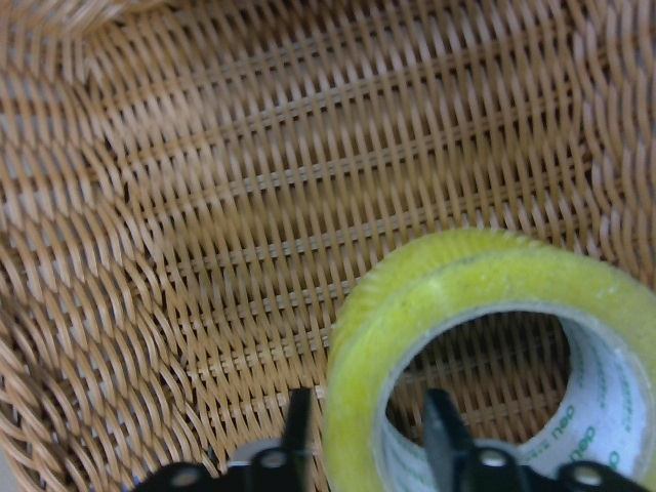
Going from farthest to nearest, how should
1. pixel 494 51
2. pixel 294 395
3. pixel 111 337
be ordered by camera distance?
pixel 111 337 → pixel 494 51 → pixel 294 395

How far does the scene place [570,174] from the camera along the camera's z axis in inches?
7.47

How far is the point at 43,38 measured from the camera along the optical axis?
0.19 metres

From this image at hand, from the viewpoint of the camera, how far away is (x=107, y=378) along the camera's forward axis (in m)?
0.20

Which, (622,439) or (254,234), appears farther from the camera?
(254,234)

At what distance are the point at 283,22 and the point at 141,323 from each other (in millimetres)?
141

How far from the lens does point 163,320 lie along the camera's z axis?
21.0 cm

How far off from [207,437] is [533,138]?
192 mm

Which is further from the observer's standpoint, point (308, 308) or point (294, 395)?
point (308, 308)

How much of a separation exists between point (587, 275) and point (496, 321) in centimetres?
7.6

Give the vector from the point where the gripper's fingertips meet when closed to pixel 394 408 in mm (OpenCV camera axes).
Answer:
(15, 13, 48)

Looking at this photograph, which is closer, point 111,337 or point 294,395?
point 294,395

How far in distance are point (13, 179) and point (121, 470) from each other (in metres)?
0.13

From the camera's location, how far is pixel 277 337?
208 mm

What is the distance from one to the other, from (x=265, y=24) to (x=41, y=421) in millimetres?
179

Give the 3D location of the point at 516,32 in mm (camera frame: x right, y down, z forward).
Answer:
(71, -82, 182)

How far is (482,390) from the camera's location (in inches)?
8.06

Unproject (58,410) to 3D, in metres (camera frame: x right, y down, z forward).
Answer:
(-0.112, 0.068, 0.194)

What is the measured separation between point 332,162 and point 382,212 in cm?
2.9

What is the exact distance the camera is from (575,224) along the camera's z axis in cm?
19.4

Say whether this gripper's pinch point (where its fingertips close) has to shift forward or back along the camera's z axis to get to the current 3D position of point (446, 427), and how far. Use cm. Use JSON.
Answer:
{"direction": "back", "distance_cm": 3.1}

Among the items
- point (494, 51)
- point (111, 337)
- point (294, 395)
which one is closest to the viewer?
point (294, 395)

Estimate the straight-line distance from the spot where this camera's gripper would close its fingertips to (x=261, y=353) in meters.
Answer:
0.07

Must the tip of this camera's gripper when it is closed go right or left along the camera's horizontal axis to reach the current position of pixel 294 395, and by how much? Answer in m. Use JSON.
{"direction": "left", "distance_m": 0.024}

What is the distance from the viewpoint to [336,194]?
196mm

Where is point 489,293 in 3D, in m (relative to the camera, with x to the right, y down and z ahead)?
(0.043, 0.013, 0.129)

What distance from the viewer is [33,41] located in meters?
0.18
